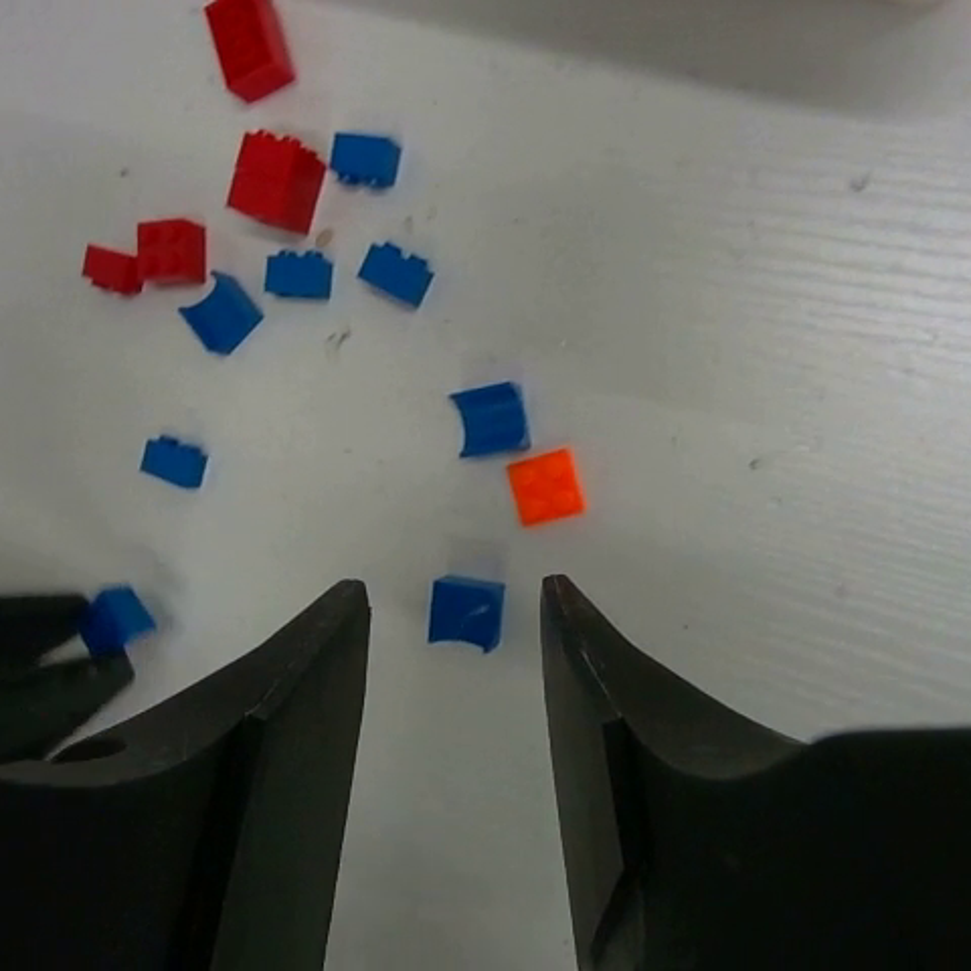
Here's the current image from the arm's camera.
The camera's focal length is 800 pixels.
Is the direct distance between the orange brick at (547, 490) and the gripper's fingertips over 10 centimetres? No.
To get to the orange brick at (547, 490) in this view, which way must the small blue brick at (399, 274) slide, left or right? Right.
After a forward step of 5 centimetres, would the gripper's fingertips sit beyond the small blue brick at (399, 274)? No.
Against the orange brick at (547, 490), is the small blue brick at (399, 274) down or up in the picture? Up.
